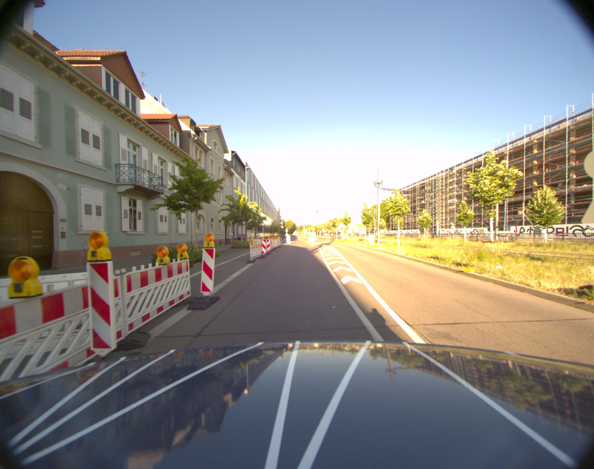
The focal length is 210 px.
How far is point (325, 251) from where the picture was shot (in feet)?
62.3

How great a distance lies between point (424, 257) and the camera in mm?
11905

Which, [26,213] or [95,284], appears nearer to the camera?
[95,284]

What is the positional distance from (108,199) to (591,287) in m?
18.4

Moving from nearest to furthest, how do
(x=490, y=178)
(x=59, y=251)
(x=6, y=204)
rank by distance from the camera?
1. (x=6, y=204)
2. (x=59, y=251)
3. (x=490, y=178)

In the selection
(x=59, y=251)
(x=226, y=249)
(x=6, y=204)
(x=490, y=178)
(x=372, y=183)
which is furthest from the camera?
(x=372, y=183)

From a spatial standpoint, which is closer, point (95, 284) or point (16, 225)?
point (95, 284)

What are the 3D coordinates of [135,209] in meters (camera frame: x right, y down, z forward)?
(-10.07, -1.67, 12.89)

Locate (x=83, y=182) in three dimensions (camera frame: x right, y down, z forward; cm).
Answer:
(-1001, -253, 972)

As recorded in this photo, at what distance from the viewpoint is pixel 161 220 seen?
15394 millimetres

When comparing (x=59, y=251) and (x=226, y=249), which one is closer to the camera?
(x=59, y=251)

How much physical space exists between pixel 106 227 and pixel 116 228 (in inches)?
25.7

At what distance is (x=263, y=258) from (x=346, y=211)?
29923 millimetres

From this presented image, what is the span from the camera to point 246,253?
1907cm

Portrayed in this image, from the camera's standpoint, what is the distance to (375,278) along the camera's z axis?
7.27 m

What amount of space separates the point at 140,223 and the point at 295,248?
14648mm

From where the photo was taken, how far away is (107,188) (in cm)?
1104

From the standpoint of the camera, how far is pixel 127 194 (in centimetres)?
1233

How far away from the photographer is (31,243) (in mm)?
7929

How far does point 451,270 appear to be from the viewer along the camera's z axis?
7.73 meters

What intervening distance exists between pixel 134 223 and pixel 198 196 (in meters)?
5.06

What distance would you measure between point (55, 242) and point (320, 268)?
11.2 metres

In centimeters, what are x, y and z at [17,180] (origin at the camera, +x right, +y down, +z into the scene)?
(-1013, -204, 754)
